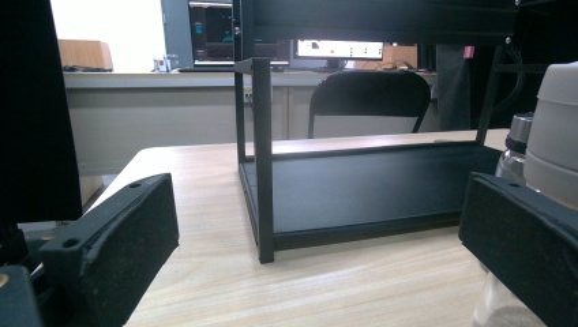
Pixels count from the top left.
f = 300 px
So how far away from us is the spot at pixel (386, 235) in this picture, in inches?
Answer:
10.8 in.
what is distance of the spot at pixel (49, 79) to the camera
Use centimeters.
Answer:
118.6 cm.
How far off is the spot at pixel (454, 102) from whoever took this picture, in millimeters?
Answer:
1700 mm.
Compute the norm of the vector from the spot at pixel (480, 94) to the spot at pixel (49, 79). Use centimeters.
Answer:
212.0 cm.
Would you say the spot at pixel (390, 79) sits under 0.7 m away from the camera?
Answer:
No.
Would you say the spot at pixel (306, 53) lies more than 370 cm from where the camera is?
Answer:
No.
